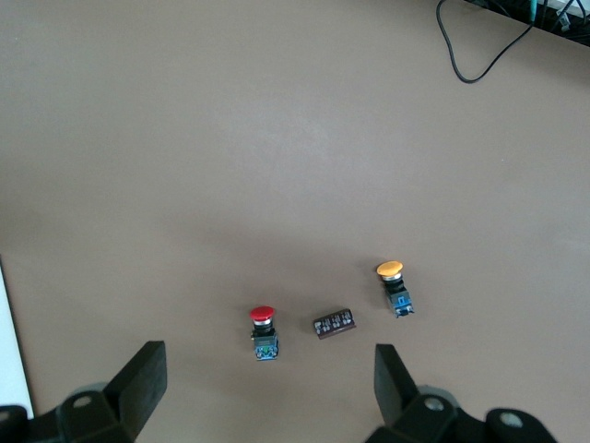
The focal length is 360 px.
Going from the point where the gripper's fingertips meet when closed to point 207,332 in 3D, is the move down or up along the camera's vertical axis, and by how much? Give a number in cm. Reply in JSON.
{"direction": "down", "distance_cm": 11.8}

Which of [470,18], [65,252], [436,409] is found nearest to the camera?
[436,409]

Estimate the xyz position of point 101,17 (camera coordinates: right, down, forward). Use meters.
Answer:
(-0.293, -0.307, 0.530)

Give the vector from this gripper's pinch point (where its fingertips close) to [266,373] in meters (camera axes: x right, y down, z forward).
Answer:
(-0.039, 0.186, 0.418)

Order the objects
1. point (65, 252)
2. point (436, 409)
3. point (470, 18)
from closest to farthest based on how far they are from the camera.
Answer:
1. point (436, 409)
2. point (470, 18)
3. point (65, 252)

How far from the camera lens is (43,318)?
57.7 centimetres

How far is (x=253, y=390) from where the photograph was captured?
0.585 m

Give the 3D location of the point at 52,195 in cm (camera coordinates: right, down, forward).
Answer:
(-38.6, -4.4, 55.6)

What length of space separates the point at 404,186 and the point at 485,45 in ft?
0.792

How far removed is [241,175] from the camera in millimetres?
552

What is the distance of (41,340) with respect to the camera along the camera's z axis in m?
0.580

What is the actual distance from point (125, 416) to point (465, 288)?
557 millimetres

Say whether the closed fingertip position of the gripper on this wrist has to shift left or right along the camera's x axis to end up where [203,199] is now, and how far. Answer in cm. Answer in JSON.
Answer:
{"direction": "left", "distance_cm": 13.6}

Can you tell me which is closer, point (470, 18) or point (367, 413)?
point (470, 18)

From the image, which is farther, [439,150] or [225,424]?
[225,424]

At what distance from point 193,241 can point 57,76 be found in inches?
12.73

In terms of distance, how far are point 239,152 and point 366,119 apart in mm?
201

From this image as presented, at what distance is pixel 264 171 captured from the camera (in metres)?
0.551

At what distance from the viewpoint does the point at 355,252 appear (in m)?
0.562

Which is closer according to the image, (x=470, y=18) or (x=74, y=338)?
(x=470, y=18)

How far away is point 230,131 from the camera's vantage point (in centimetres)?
54.5

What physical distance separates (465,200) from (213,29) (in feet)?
1.523

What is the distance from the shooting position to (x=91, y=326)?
0.577 m

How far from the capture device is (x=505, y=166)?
21.54 inches

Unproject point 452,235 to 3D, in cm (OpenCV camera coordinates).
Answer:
(24.3, 2.0, 55.9)

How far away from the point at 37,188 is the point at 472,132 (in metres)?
0.682

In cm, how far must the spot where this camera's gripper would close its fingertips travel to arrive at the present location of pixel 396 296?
40.7
